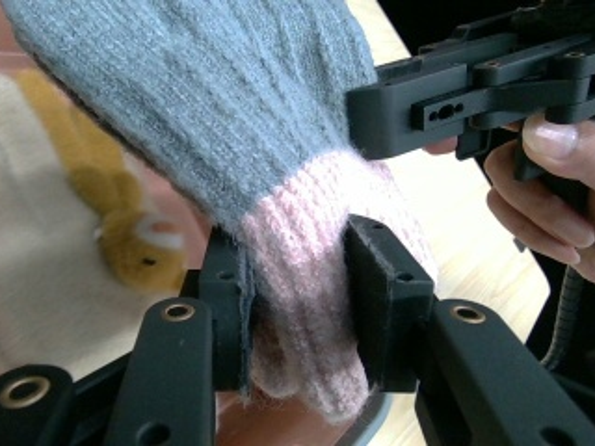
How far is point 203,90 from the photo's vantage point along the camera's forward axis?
8.6 centimetres

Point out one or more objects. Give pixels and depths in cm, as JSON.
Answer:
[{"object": "pink cuff", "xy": [305, 231], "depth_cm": 9.0}]

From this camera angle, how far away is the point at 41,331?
154mm

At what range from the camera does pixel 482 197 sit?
0.612 m

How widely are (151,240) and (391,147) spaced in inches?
4.17

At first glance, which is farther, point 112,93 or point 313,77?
point 313,77

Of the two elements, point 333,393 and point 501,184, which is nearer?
point 333,393

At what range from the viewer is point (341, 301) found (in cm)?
9.3

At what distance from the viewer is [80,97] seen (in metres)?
0.080

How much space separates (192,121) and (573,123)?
0.124 m

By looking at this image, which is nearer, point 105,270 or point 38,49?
point 38,49

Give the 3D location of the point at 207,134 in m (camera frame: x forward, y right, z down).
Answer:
(0.085, -0.019, -0.019)

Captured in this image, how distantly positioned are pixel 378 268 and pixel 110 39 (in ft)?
0.234

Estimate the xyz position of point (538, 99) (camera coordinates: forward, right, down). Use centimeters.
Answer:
(13.4, 7.6, -3.9)

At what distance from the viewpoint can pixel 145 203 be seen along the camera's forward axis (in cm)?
20.6

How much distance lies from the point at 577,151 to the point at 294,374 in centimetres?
13.1

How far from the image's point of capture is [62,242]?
0.531 ft

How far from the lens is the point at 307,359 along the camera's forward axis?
90 millimetres
